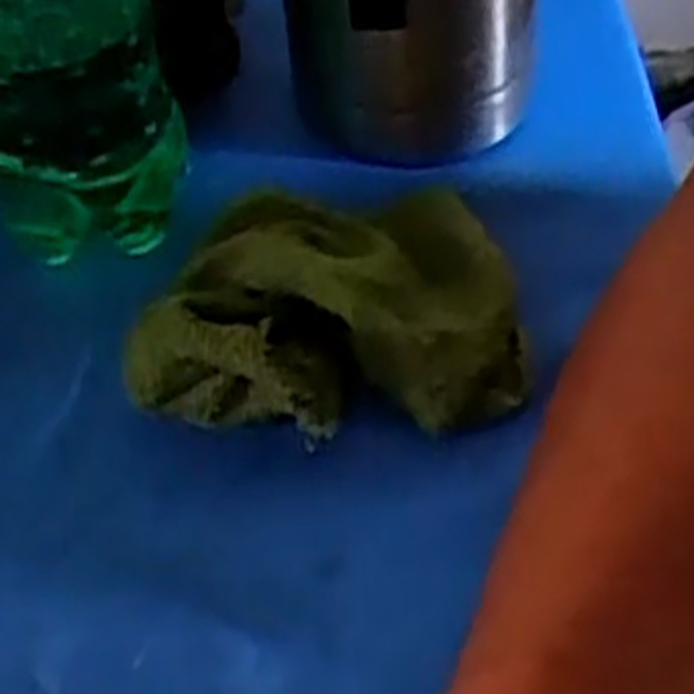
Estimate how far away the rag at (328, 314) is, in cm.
38.0
